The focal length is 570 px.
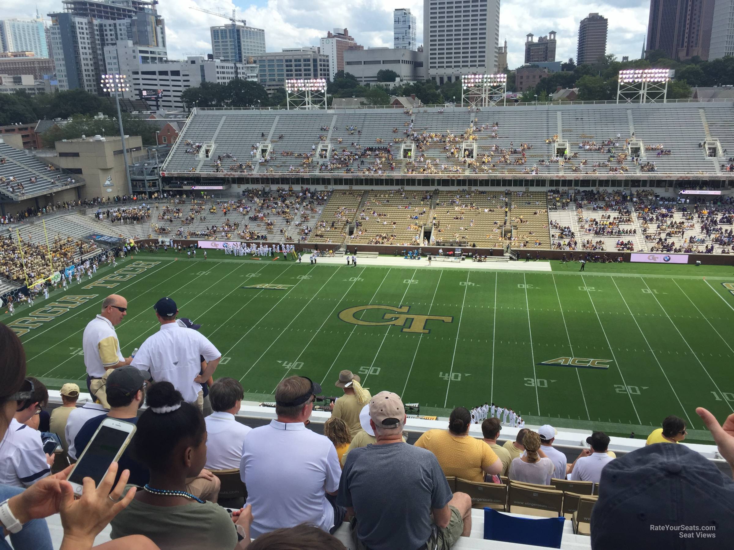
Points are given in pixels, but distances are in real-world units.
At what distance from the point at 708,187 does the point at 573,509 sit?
45.7 m

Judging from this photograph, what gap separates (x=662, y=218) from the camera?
41.6 meters

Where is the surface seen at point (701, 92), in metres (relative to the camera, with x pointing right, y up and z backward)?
(46.76, 25.53, -79.38)

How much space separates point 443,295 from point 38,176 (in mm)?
36919

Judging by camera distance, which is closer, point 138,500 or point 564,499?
point 138,500

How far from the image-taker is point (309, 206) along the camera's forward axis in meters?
48.8

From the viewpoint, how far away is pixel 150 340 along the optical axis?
6.71 meters

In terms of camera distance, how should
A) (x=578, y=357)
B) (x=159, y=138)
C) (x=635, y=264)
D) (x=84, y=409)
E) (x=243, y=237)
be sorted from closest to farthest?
(x=84, y=409) < (x=578, y=357) < (x=635, y=264) < (x=243, y=237) < (x=159, y=138)

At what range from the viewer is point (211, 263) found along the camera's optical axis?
39.6 metres

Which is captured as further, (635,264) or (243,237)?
(243,237)

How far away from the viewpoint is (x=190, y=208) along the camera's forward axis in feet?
165

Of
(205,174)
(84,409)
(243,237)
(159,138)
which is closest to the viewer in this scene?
(84,409)

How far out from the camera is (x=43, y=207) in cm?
4728

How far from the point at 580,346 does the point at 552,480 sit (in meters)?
18.3

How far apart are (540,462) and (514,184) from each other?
142ft

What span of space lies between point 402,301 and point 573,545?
1030 inches

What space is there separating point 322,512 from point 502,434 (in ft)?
24.8

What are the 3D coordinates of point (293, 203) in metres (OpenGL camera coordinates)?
(-6.41, 6.30, -49.62)

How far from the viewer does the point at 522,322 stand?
2727cm

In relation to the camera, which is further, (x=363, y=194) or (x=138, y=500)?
(x=363, y=194)

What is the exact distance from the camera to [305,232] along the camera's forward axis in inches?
1773

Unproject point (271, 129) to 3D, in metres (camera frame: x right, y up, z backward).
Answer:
(-9.70, 14.78, -57.53)

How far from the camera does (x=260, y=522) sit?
4.31 meters
